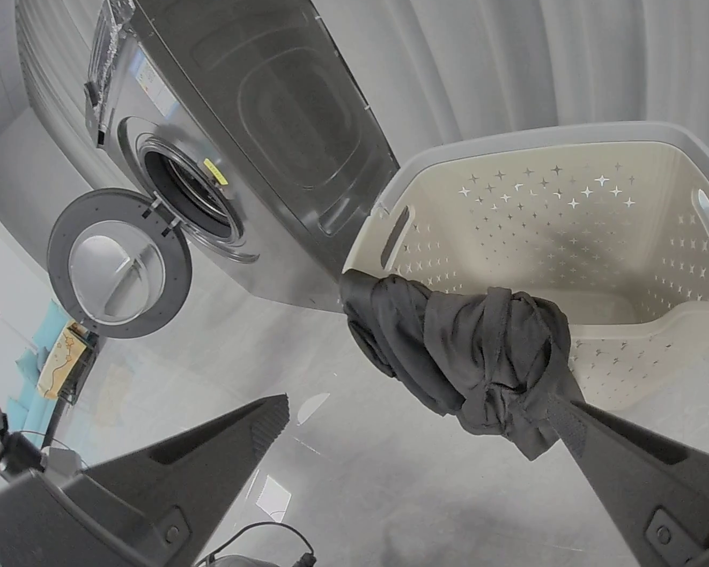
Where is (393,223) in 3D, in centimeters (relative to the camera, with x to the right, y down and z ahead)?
(5.0, -7.9, 35.9)

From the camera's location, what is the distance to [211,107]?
1.192 ft

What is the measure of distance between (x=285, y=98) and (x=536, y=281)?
1.994 feet

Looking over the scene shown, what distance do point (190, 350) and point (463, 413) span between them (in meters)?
1.252

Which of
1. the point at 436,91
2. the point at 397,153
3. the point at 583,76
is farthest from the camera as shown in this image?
the point at 397,153

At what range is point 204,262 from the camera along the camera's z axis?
180.3 cm

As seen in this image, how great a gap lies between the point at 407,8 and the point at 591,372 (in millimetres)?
735

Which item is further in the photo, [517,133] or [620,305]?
[620,305]

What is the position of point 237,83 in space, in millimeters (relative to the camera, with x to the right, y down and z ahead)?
(-208, -319, 384)

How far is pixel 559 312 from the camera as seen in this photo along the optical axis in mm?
170

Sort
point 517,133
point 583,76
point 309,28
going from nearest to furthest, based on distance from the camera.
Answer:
point 517,133, point 583,76, point 309,28

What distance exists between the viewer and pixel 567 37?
285 millimetres

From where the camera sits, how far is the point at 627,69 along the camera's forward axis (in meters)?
0.262

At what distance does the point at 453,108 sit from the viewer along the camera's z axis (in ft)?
1.725

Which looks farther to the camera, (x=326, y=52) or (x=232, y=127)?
(x=326, y=52)

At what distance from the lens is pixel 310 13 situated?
457 millimetres

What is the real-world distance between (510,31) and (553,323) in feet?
1.909

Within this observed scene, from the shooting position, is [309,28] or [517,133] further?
[309,28]

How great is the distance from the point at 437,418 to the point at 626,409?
32.9 cm

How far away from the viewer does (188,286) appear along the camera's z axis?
85.7 centimetres

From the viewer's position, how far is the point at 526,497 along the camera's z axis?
0.318 m

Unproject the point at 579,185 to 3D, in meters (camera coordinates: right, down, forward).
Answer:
(0.296, -0.129, 0.279)

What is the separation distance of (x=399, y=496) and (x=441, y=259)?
43.4cm
